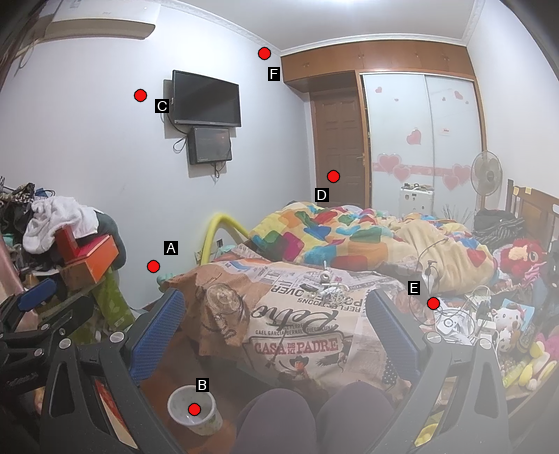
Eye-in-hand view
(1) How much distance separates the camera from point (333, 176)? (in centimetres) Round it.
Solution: 313
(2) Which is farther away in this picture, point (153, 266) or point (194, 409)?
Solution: point (153, 266)
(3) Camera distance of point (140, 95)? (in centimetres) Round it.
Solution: 100
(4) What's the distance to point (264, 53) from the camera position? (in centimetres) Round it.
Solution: 196
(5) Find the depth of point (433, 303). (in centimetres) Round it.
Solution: 62
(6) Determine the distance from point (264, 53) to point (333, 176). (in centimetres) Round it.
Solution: 204
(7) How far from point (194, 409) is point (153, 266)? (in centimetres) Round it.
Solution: 97
